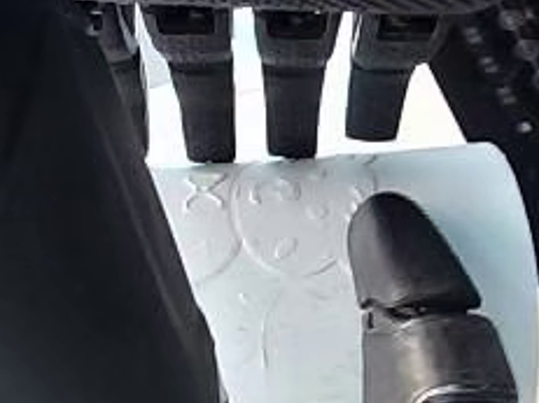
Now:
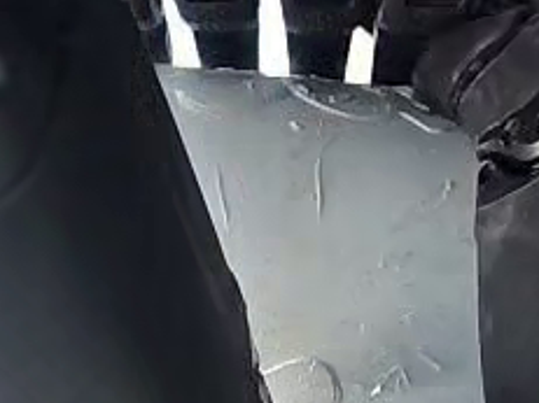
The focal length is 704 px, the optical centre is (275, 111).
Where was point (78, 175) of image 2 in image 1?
on the gripper
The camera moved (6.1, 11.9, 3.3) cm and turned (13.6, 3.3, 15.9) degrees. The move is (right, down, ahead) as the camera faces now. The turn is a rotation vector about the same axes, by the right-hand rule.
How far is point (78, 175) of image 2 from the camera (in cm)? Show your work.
Match in image 1: it moves with the camera, so can't triangulate
Depth ≈ 5.2 cm
